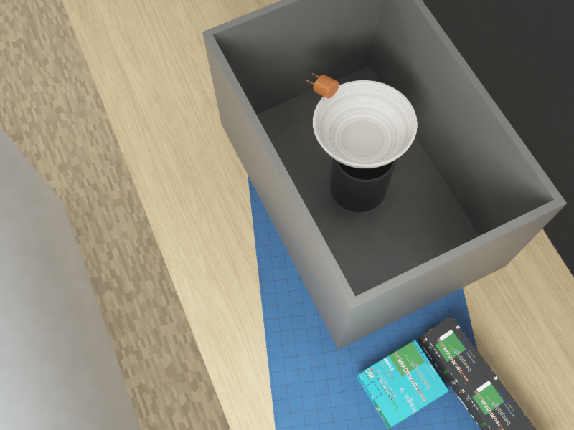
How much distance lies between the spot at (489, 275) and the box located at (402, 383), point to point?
About 8.0 inches.
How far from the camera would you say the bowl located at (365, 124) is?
About 34.1 inches.
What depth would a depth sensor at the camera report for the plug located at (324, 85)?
About 32.5 inches.
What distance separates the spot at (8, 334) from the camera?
About 38.8 inches.
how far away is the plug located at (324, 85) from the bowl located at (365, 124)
About 3.2 inches.
